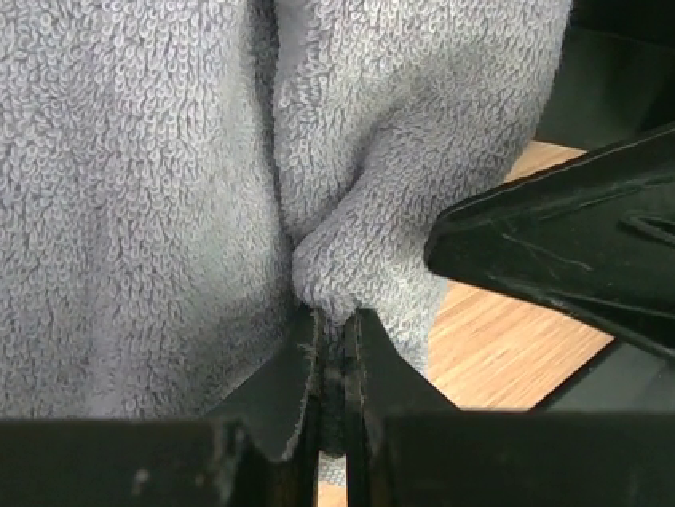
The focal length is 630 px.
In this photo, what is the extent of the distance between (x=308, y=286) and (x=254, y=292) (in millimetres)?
13

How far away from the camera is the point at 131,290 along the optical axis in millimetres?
117

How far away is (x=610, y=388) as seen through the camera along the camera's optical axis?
287 mm

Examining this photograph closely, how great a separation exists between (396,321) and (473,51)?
6.1 cm

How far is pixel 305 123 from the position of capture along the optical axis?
12.8cm

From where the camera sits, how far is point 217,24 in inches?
4.39

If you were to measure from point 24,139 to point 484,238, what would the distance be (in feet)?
0.264

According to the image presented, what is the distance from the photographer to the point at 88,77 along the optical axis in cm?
10.3

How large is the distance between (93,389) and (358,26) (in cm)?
8.6

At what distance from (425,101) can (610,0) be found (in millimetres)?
57

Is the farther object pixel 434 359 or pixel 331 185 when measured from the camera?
pixel 434 359

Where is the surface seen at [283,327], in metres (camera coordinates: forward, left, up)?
(0.145, 0.012, -0.017)

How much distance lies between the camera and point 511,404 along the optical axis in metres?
0.240

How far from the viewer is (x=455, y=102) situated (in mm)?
131

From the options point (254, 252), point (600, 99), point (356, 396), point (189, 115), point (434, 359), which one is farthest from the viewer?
point (434, 359)

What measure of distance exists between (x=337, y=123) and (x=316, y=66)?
0.044 feet

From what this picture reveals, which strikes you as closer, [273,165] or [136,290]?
[136,290]

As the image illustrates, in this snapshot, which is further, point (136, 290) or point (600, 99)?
point (600, 99)

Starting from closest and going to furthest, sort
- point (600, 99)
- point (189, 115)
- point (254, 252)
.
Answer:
1. point (189, 115)
2. point (254, 252)
3. point (600, 99)

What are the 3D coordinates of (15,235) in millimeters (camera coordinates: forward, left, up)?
(105, 53, 3)

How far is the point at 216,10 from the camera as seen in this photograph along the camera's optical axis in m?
0.110

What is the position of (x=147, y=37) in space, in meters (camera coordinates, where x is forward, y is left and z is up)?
(0.104, 0.032, 0.036)

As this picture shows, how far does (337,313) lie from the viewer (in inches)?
5.28
